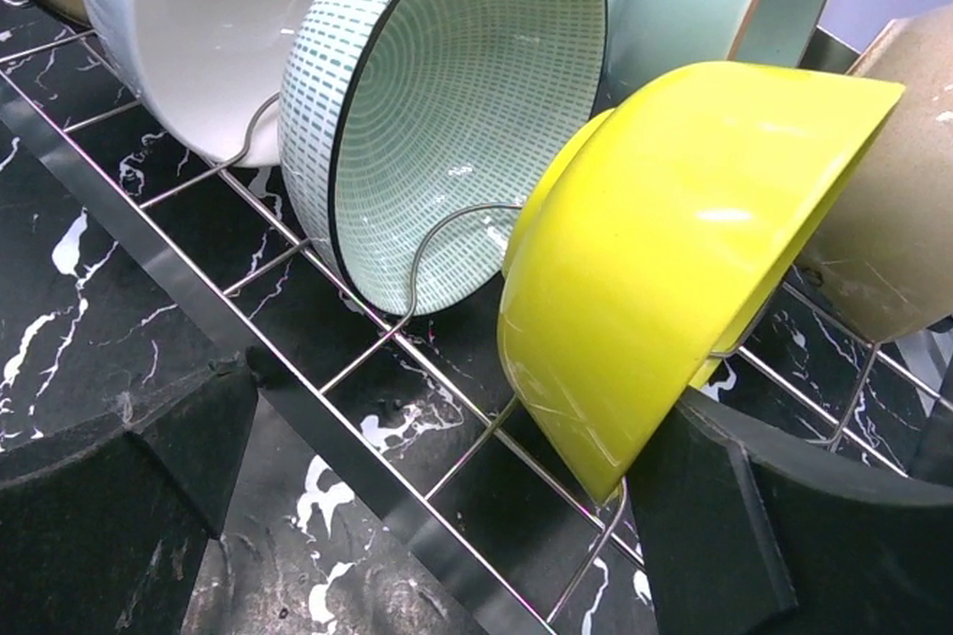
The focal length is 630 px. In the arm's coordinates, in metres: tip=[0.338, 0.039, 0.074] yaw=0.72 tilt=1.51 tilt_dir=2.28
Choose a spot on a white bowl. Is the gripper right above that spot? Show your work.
White bowl: at (195, 6)
Going straight down, the gripper lands at: (396, 468)
Gap right in the image: about -0.073 m
Gap up in the image: about 0.097 m
Image right, in the arm's axes = (cos(yaw), sin(yaw)) = (cos(0.72), sin(0.72)) = (0.752, 0.659)
Image up, in the arm's axes = (-sin(yaw), cos(yaw)) = (-0.659, 0.752)
Move = gap right * image right + gap up * image up = -0.073 * (0.752, 0.659) + 0.097 * (-0.659, 0.752) = (-0.119, 0.025) m
New position = tip + move = (0.338, 0.039) + (-0.119, 0.025) = (0.219, 0.064) m
Length of the move = sqrt((-0.119)^2 + 0.025^2) = 0.122 m
Lined up (within 0.02 m)? 0.122 >= 0.02, so no
